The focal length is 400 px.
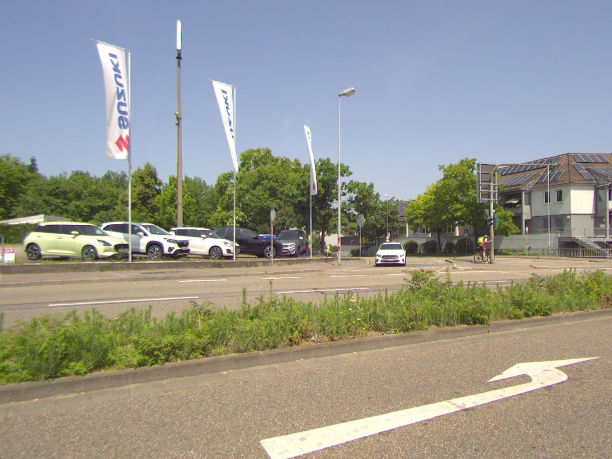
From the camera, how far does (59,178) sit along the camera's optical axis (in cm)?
6715

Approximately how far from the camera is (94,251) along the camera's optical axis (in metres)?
15.5

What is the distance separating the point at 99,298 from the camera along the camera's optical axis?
8.99 metres

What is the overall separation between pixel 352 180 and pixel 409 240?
34624 millimetres

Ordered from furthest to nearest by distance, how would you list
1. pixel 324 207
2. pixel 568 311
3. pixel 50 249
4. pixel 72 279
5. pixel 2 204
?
pixel 2 204 > pixel 324 207 > pixel 50 249 > pixel 72 279 > pixel 568 311

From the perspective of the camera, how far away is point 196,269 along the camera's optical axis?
592 inches

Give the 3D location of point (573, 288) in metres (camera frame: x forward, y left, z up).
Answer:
(8.79, -6.02, -1.28)

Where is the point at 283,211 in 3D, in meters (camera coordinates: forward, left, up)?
(38.19, 2.04, 1.59)

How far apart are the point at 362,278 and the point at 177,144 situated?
651 inches

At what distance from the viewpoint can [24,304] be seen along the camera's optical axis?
801 centimetres

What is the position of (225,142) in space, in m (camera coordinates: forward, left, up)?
(17.90, 3.51, 3.66)

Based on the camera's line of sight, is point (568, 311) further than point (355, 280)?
No

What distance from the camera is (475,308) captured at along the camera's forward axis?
22.1 feet

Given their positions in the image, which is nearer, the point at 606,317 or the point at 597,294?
the point at 606,317

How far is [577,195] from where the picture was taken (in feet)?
142

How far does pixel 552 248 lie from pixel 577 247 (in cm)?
288

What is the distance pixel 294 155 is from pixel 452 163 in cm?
2499

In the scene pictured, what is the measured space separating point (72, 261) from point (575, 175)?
157 ft

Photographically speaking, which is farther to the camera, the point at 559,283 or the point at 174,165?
the point at 174,165

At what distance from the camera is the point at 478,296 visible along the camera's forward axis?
792 cm

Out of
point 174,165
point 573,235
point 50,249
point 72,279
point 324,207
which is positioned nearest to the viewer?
point 72,279

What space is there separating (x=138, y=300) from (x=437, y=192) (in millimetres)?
47869

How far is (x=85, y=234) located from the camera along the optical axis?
15.6 metres
